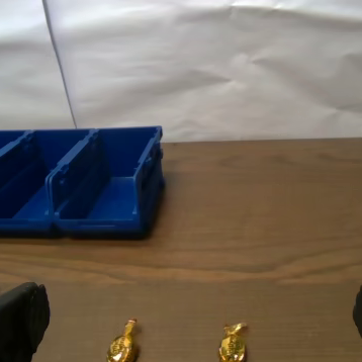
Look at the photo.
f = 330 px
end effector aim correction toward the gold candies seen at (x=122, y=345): 66 mm left / 157 mm down
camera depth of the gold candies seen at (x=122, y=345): 257 mm
